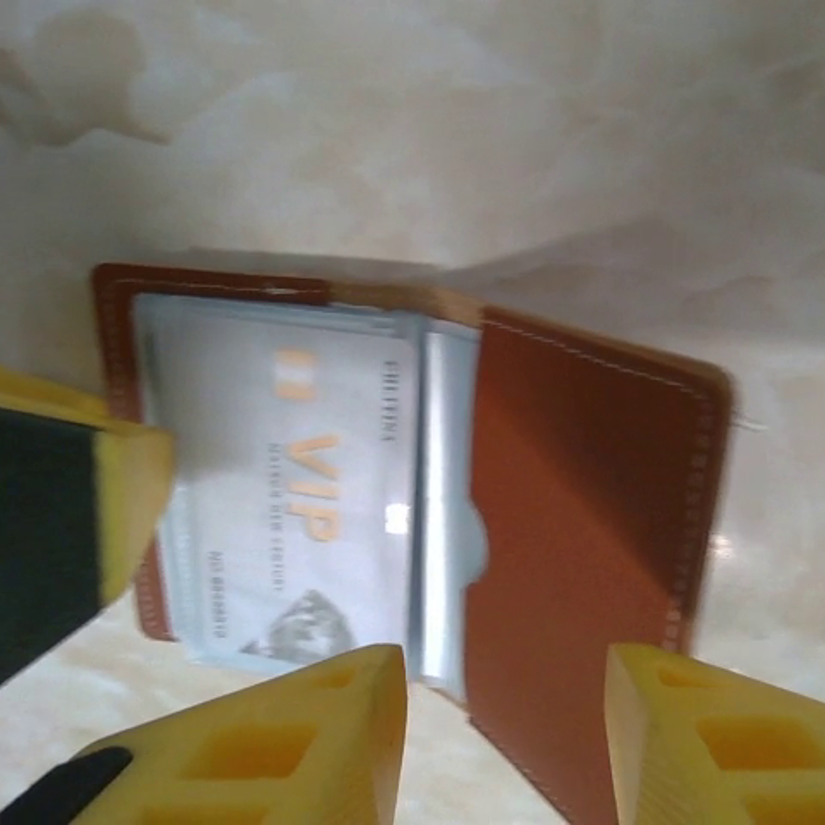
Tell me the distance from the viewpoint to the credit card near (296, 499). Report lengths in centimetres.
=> 15.5 centimeters
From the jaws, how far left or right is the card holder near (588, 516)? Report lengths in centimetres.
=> Right by 1.8 centimeters
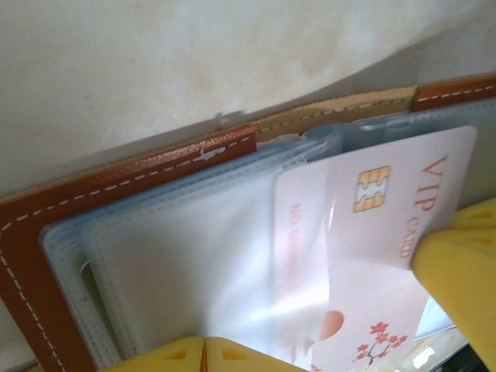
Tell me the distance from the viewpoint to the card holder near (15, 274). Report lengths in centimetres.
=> 6.5 centimeters
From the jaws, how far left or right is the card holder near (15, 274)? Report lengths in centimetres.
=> Left by 3.4 centimeters
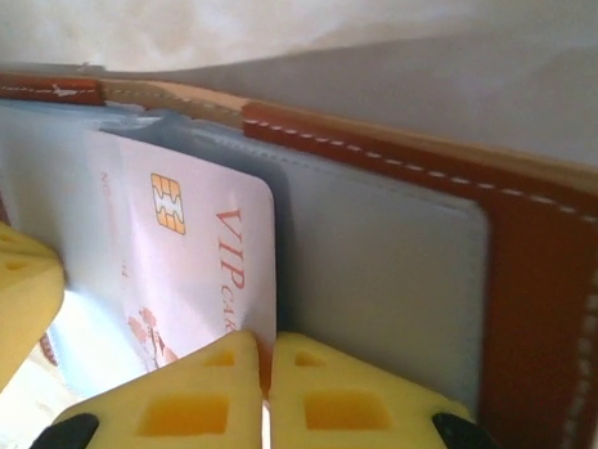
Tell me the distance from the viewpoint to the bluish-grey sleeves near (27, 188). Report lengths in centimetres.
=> 13.4 centimeters
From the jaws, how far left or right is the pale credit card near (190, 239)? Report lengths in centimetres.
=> Left by 1.5 centimeters
